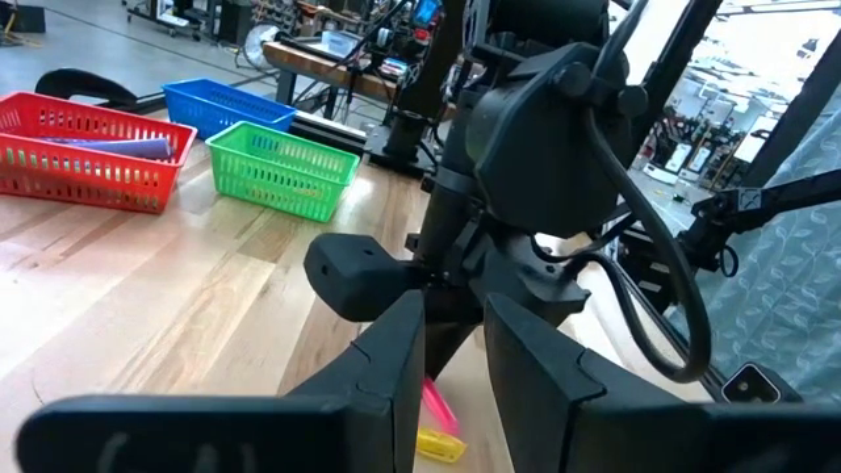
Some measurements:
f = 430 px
left or right: which way does the yellow marker at column 442, row 447 go to reach the red tray at column 50, row 171?
[A] left
[B] right
=> [A] left
Using the pink marker at column 436, row 405 as the anchor, which vertical direction in the image is the red tray at column 50, row 171? Pick up or down.
[A] down
[B] up
=> [B] up
The direction from the yellow marker at column 442, row 447 to the red tray at column 50, row 171 in the image: down or up?
[A] up
[B] down
=> [A] up
